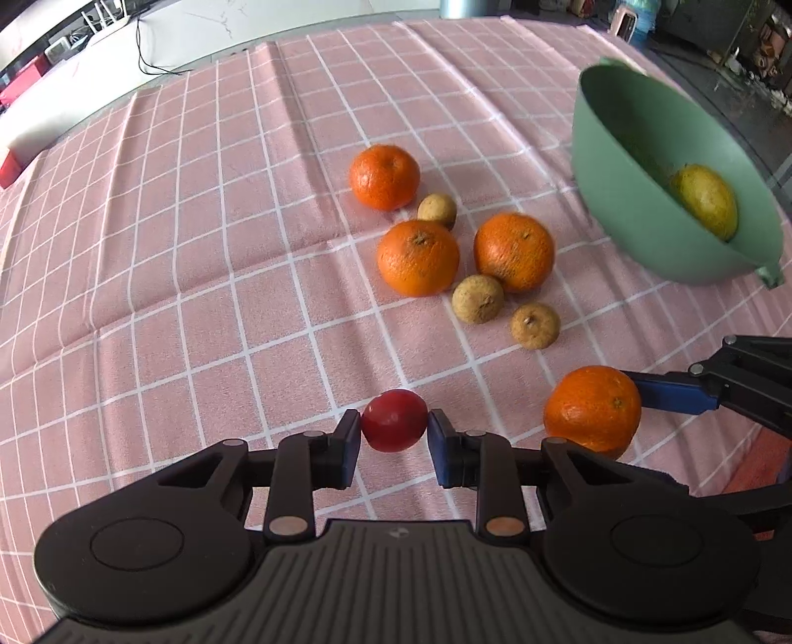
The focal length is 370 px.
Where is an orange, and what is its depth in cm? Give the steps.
Position in the image: (419, 258)
Opposite edges: (375, 258), (459, 258)
Size in pixels = 459 - 375 = 84 px
Actual size ≈ 4.4 cm
Distance from the camera = focal length × actual size / size in pixels = 370 × 4.4 / 84 = 19.4 cm
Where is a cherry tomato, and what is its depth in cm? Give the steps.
Position in the image: (395, 420)
Opposite edges: (394, 389), (394, 453)
Size in pixels = 453 - 389 = 64 px
Actual size ≈ 2.7 cm
Distance from the camera = focal length × actual size / size in pixels = 370 × 2.7 / 64 = 15.6 cm
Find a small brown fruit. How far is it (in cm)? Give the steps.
Position in the image: (478, 298)
Opposite edges: (452, 307), (503, 290)
Size in pixels = √((503 - 452)² + (307 - 290)²) = 54 px
Actual size ≈ 2.9 cm
Distance from the camera = focal length × actual size / size in pixels = 370 × 2.9 / 54 = 19.9 cm
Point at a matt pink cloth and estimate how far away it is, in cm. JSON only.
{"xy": [208, 278], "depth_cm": 20.7}
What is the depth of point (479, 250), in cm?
19.4
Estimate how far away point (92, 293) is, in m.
0.202
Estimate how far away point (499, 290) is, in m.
0.186
